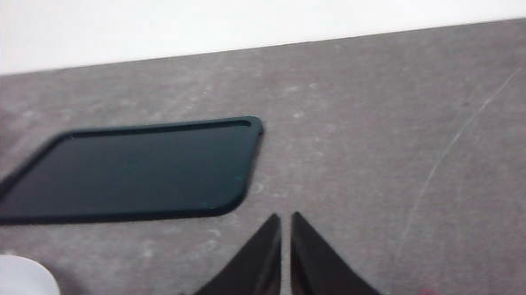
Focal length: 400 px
Relative move from jaws to the white plate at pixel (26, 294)? Reply in plain English. -> You'd move 18.2 cm to the left, 13.7 cm down and 11.6 cm forward.
